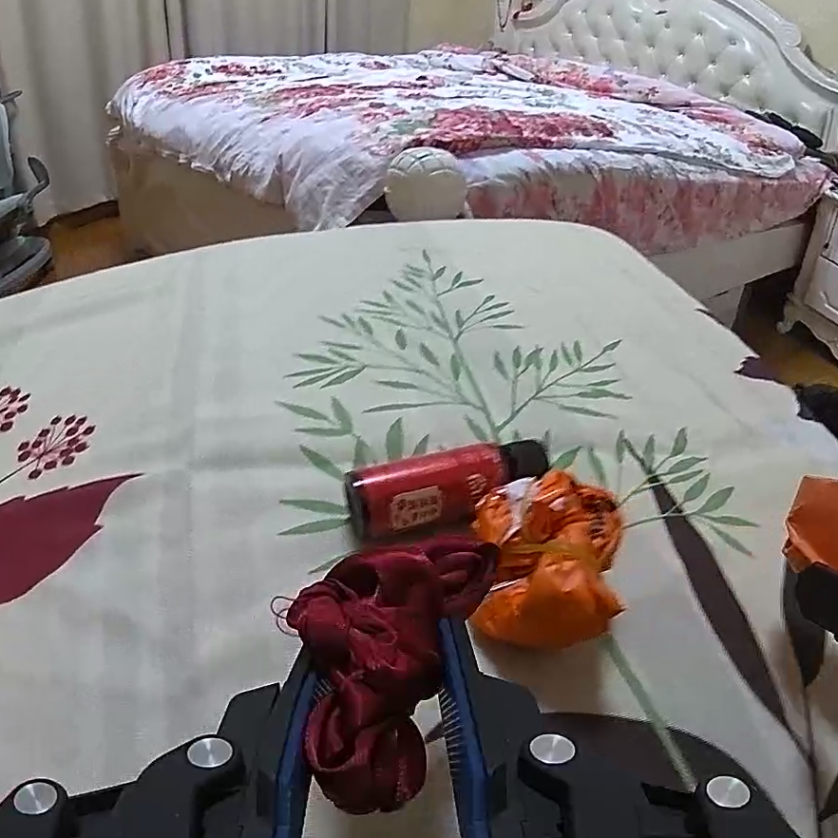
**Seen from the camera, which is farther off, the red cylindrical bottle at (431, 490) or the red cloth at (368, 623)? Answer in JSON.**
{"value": "red cylindrical bottle"}

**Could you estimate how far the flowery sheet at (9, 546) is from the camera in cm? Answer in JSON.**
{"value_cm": 20}

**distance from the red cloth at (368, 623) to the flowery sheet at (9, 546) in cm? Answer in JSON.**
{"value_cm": 17}

